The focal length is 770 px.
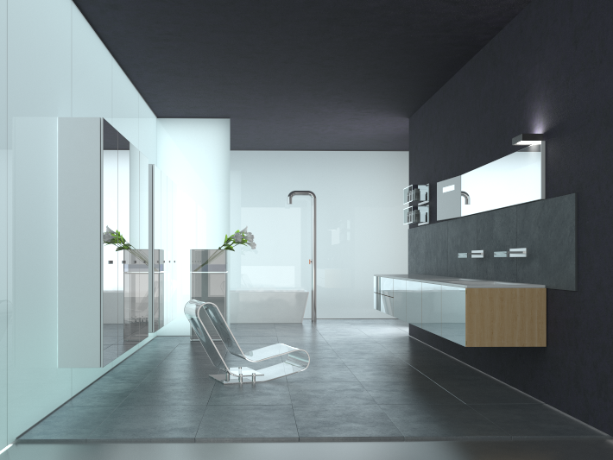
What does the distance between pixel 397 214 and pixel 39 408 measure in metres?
12.1

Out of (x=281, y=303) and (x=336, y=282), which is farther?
(x=336, y=282)

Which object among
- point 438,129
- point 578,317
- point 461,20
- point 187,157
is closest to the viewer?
point 578,317

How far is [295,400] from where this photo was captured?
7104 millimetres

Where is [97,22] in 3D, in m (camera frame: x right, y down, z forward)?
(-2.17, -2.16, 7.99)

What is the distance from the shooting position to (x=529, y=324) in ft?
22.8

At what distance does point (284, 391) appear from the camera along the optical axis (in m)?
7.57

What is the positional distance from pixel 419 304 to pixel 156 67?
14.7 feet

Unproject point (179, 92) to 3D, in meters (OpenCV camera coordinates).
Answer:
(-1.88, -2.02, 11.34)

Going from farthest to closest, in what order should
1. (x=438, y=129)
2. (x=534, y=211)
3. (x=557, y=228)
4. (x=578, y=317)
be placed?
(x=438, y=129)
(x=534, y=211)
(x=557, y=228)
(x=578, y=317)

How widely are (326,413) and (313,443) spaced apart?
38.5 inches

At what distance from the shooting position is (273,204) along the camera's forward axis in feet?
56.3

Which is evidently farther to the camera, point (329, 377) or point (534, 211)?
point (329, 377)

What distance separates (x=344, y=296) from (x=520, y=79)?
9.93m

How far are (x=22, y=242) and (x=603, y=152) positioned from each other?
14.5 ft

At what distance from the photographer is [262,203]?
1713 centimetres

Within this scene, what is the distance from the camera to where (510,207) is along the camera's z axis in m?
7.96

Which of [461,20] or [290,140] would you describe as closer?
[461,20]

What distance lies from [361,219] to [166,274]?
6923 millimetres

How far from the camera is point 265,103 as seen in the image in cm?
1219

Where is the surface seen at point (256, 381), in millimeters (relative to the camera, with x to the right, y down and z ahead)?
(-530, 1621, 8095)

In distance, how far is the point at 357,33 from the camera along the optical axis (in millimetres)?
8465

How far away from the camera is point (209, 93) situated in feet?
37.4
